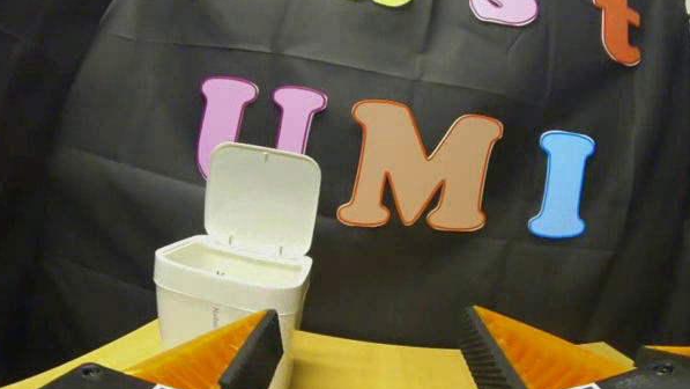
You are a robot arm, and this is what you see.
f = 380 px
Operator: Please report the distance between the lens and the white desktop bin @ (229, 288).
Robot: roughly 39.6cm
Operator: whats closer to the camera pixel (154, 205) or the wooden table @ (377, 384)
Robot: the wooden table @ (377, 384)
Operator: Let me know the depth of pixel (94, 294).
Robot: roughly 79.6cm
Operator: Where along the depth axis is pixel (595, 42), counting from the camera?
Robot: roughly 68.0cm
Operator: Can you see whether pixel (539, 337) or pixel (629, 59) is farther from the camera?
Robot: pixel (629, 59)
Operator: Say which is more distant from the camera: pixel (399, 382) or pixel (222, 73).
Robot: pixel (222, 73)
Operator: how far is it the wooden table @ (377, 384) to the white desktop bin @ (229, 288)
Robot: roughly 39.7cm
Operator: Distance from pixel (539, 337) to pixel (629, 59)?
Robot: roughly 96.3cm
